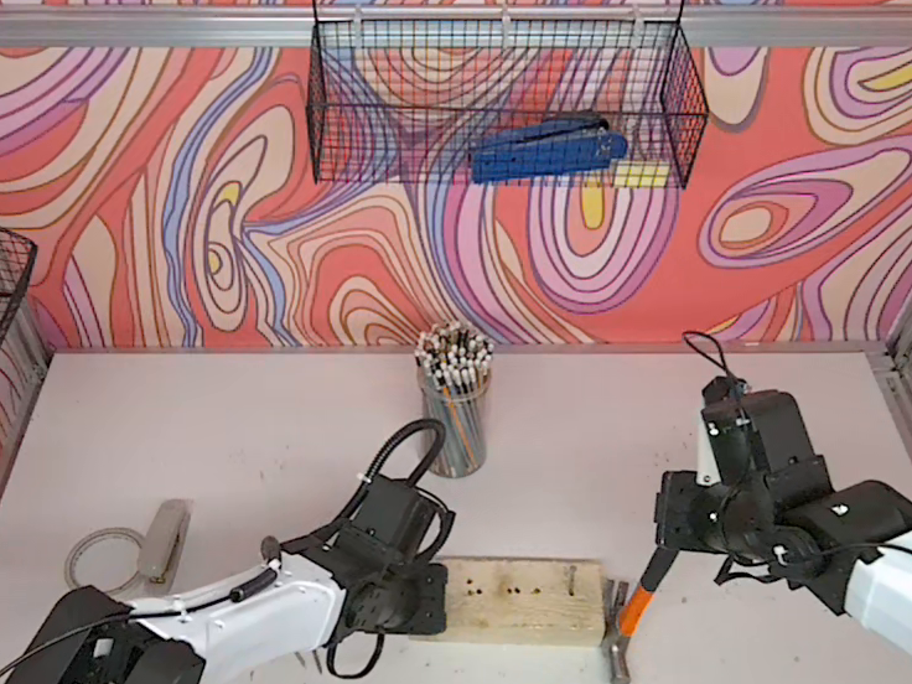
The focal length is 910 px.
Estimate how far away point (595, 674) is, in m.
0.938
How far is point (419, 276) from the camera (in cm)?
119.0
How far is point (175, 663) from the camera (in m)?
0.485
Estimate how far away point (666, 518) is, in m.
0.746
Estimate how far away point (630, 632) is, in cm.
91.3
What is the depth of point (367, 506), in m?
0.755
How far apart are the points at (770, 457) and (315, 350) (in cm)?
75.8
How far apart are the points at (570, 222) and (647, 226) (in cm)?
9.7
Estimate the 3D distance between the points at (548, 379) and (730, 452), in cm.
62.3
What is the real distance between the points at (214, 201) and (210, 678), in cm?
71.0
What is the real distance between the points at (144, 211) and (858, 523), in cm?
87.5
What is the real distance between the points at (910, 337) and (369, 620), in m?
0.913
